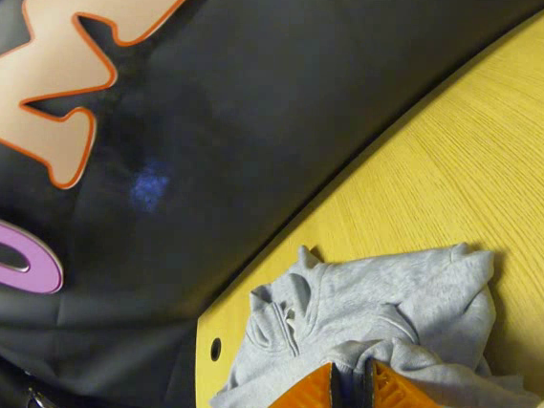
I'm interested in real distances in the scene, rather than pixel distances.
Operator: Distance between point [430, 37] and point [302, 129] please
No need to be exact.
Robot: 8 in
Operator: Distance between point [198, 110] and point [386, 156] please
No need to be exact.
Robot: 9 in
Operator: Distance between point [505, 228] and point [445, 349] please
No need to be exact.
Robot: 5 in
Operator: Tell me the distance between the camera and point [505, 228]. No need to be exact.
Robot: 7 in
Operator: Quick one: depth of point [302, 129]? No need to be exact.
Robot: 14 in
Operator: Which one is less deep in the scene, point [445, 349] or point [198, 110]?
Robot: Point [445, 349]
